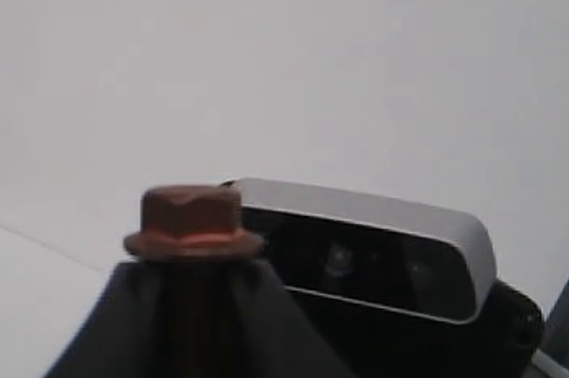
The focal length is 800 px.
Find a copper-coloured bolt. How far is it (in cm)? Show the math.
Position in the image: (189, 223)
Edges: (193, 185), (193, 260)
Size in pixels = 260 - 185 = 75 px
Physical size ≈ 1.0 cm
Depth = focal length * physical size / size in pixels = 800 * 1.0 / 75 = 10.7 cm
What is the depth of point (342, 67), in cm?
74.0
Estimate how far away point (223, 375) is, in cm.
10.4
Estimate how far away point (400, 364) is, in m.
0.224
